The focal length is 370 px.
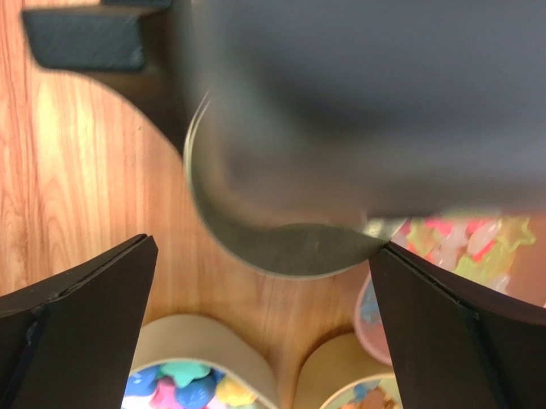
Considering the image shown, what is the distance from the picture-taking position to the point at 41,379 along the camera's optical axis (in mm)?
74

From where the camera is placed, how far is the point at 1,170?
0.173m

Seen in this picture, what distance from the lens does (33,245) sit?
0.615 feet

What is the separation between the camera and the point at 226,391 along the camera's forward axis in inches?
7.78

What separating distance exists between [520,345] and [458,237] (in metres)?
0.173

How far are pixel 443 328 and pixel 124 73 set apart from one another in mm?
90

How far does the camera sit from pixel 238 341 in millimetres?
209

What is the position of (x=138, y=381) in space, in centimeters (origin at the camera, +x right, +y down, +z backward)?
(-6.9, 9.0, -18.5)

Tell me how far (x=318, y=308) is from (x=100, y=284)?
0.150 metres

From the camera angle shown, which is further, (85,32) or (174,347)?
(174,347)

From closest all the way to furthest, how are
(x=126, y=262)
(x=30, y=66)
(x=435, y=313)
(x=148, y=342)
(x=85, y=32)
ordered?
(x=85, y=32) < (x=435, y=313) < (x=126, y=262) < (x=30, y=66) < (x=148, y=342)

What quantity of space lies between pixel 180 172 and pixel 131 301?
0.080 m

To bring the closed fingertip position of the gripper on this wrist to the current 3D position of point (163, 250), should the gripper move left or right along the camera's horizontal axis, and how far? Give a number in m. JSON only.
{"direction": "left", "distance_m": 0.055}

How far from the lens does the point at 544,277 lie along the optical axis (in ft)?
0.782

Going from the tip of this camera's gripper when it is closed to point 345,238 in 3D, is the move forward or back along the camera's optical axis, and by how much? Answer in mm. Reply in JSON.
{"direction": "back", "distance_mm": 19}

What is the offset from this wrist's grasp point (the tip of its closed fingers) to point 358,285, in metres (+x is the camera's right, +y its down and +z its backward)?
(0.050, 0.026, -0.047)

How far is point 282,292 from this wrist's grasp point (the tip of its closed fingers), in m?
0.077

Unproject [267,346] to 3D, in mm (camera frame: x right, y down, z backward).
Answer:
(-4, 89, -228)

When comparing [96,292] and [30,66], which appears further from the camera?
[30,66]

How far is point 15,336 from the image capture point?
6.7 centimetres

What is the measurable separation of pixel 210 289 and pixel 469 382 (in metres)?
0.154

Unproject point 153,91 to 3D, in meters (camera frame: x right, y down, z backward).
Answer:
(-0.032, -0.031, -0.098)

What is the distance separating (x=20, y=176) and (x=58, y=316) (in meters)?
0.128

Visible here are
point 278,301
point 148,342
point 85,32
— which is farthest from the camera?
point 278,301

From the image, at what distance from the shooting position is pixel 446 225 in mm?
216

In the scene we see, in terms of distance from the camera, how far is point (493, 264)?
231 mm
